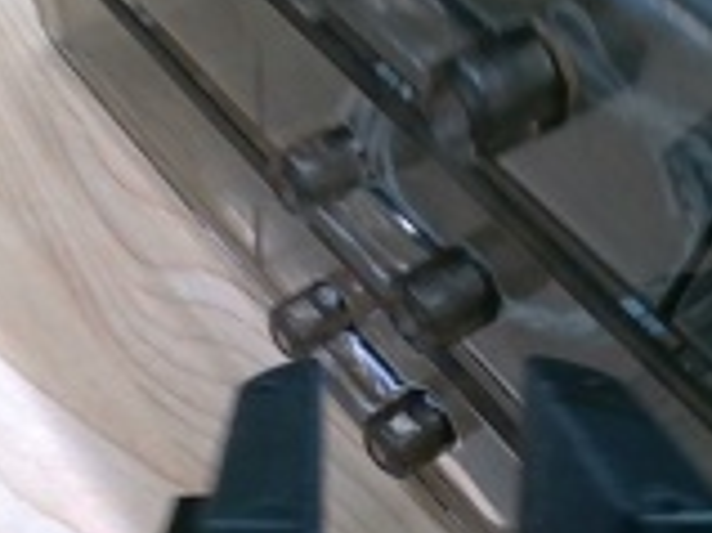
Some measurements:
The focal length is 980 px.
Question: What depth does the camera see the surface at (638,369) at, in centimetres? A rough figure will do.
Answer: 9

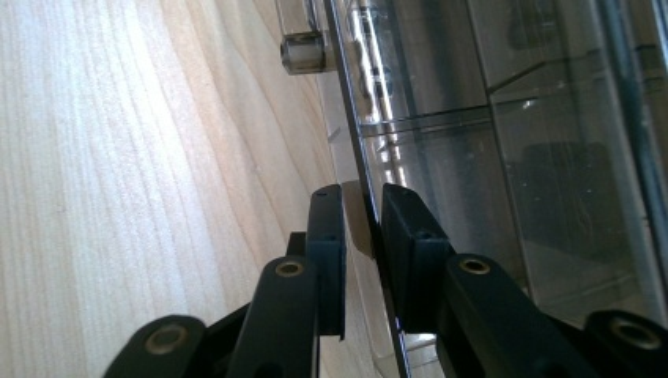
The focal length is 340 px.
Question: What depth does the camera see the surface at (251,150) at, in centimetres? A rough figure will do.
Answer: 14

